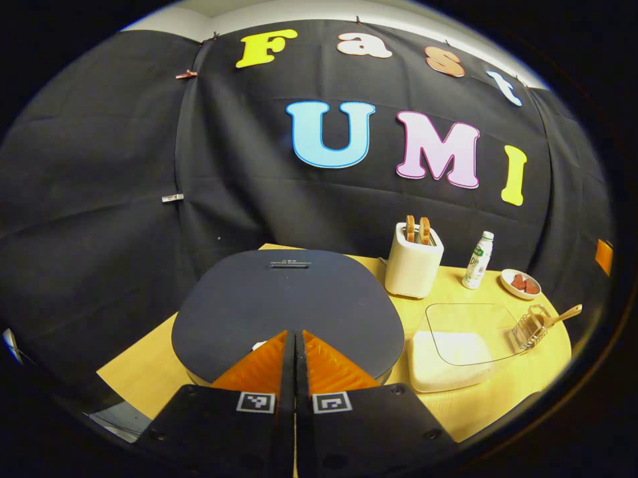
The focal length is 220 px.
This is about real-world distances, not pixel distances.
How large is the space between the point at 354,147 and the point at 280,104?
0.35 m

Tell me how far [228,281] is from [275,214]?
63.3 cm

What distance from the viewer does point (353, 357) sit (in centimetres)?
13.1

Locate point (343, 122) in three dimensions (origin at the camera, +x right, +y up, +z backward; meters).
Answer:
(0.101, 0.482, -0.667)

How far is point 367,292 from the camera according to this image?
208 mm

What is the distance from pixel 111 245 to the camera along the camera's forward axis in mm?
481

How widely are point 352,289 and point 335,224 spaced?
0.61m

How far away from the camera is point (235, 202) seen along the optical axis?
2.690 feet

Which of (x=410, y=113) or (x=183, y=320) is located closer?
(x=183, y=320)

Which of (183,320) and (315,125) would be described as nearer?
(183,320)

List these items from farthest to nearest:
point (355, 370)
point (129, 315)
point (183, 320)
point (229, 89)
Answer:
1. point (229, 89)
2. point (129, 315)
3. point (183, 320)
4. point (355, 370)

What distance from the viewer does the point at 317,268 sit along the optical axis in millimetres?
247

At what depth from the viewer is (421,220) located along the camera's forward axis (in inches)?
21.38

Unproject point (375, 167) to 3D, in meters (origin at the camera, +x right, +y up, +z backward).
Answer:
(0.212, 0.292, -0.716)

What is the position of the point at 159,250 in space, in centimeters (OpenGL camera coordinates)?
(-66.9, -5.6, -71.6)

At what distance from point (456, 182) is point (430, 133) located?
0.23 m

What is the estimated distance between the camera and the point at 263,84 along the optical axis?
620 millimetres

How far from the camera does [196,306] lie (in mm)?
163

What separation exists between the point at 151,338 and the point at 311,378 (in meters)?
0.45

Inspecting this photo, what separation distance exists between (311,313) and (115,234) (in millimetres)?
783

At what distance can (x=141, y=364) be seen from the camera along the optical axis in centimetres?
22.6

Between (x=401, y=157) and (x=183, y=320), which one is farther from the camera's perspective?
(x=401, y=157)

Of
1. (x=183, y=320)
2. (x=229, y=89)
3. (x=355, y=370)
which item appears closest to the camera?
(x=355, y=370)
